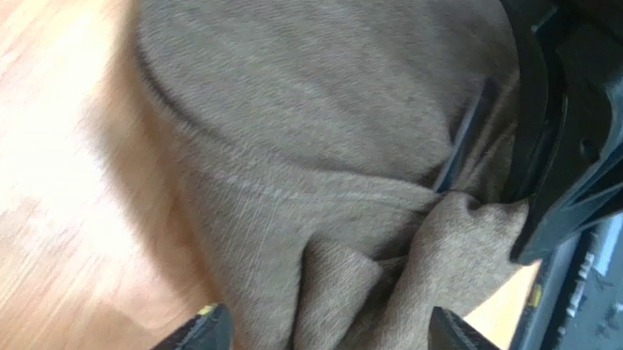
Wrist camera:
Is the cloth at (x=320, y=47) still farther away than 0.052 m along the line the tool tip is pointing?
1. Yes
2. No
1. Yes
